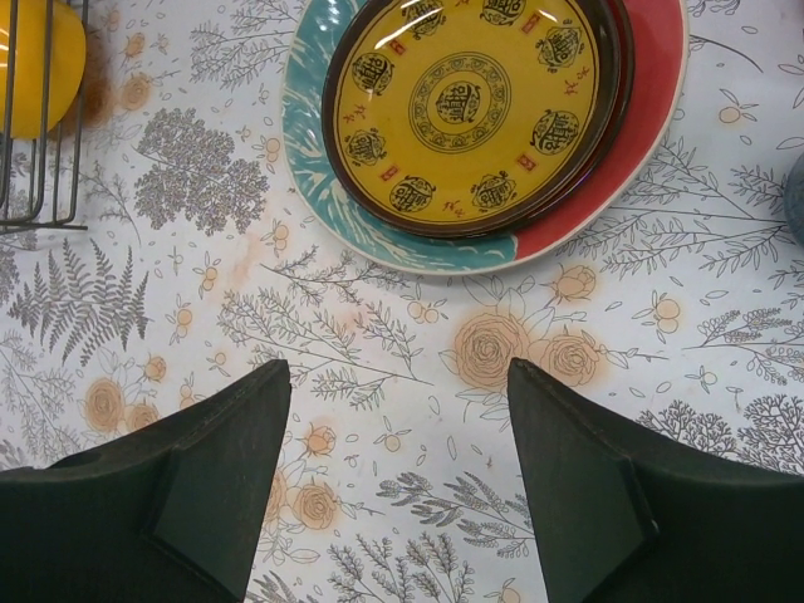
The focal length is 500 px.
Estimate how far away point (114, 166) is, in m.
0.376
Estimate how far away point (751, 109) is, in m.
0.229
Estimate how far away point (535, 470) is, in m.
0.118
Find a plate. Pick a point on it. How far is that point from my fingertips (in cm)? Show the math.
Where the fingertips would meet: at (397, 370), depth ≈ 14.9 cm
Plate: at (465, 112), depth ≈ 25.3 cm
Forward = object depth − fingertip depth = 25.3 − 14.9 = 10.4 cm
Right of the fingertips ≈ 3.4 cm
Down from the fingertips ≈ -11.9 cm
Straight-line distance = √(forward² + right² + down²) = √(10.4² + 3.4² + (-11.9)²) = 16.2 cm
